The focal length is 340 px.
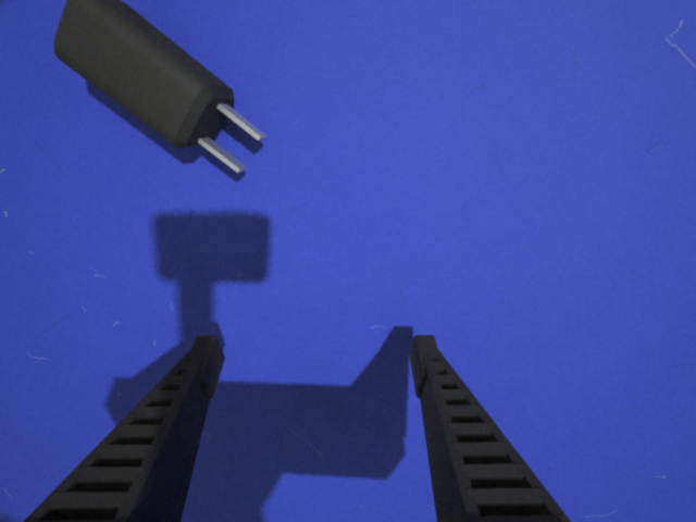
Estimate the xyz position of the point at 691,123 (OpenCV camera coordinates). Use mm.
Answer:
(108, -43, 107)

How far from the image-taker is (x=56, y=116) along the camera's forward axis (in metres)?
0.12

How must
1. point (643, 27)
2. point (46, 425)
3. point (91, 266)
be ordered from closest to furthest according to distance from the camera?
point (643, 27), point (91, 266), point (46, 425)

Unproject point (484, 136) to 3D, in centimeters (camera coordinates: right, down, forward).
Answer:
(4.6, -4.2, 11.4)

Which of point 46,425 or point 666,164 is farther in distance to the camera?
point 46,425

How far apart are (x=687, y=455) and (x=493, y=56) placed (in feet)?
0.65

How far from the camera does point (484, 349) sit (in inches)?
5.76

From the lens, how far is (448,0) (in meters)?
0.10

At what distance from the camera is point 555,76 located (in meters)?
0.11

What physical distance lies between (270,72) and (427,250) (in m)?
0.08

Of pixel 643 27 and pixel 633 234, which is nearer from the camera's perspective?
pixel 643 27

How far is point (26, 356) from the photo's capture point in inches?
6.78

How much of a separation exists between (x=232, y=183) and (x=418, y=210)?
7.0 centimetres

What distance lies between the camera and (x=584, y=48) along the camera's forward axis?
0.336 ft

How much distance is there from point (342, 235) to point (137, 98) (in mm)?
77

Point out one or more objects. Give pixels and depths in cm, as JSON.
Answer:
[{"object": "charger", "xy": [148, 75], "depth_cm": 9.4}]

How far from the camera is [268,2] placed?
0.10 metres

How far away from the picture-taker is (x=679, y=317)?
0.13m
